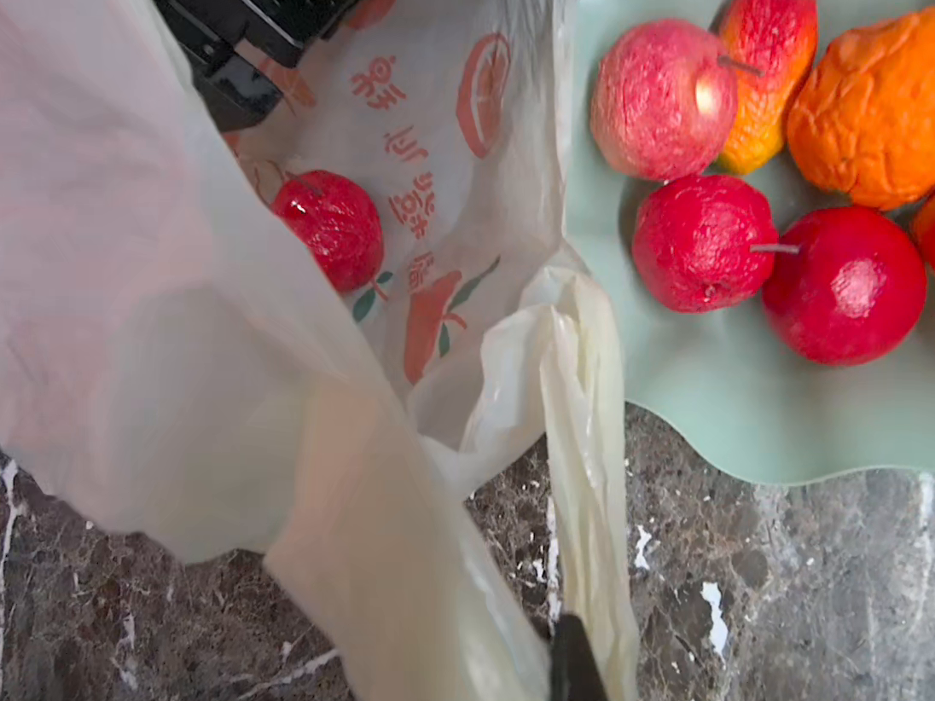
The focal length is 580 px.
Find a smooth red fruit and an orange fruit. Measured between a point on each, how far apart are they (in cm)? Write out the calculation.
Smooth red fruit: at (843, 296), depth ~ 21.2 cm
Orange fruit: at (900, 104), depth ~ 20.0 cm
Gap across the image ~ 6.4 cm
Depth gap = 21.2 - 20.0 = 1.2 cm
Straight-line distance = sqrt(gap across the image**2 + depth gap**2) = sqrt(6.4**2 + 1.2**2) = 6.5 cm
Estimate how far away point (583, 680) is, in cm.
7.7
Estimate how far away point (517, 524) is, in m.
0.301
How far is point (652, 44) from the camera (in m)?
0.214
